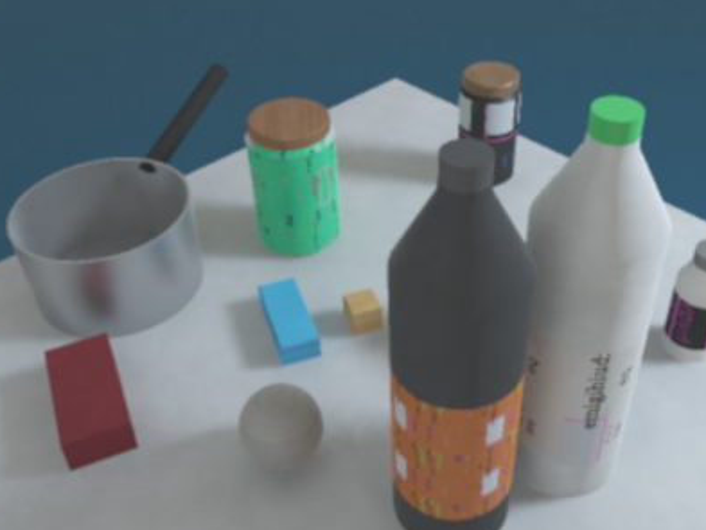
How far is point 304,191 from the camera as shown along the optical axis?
0.809 meters

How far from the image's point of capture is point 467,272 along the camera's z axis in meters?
0.446

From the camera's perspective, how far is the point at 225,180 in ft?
3.227

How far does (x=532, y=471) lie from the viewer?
627 mm

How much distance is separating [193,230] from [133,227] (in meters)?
0.134

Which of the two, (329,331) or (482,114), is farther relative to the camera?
(482,114)

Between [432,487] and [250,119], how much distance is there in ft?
1.347

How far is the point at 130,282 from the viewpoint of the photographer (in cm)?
75.1

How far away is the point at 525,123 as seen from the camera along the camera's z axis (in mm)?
2674

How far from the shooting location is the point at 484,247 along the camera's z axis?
445 mm

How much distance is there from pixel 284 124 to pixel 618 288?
1.323ft

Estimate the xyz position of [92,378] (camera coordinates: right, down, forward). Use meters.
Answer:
(-0.218, 0.094, 0.702)

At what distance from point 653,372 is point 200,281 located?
17.35 inches

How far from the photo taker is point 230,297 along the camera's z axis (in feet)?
2.700

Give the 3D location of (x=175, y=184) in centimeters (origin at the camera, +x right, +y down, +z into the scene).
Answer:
(-18.1, -8.3, 84.1)

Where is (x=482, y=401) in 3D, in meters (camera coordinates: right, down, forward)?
(0.078, 0.082, 0.499)

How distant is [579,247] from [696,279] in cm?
25.1

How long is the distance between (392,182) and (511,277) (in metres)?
0.523

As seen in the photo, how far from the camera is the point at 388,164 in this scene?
39.19 inches
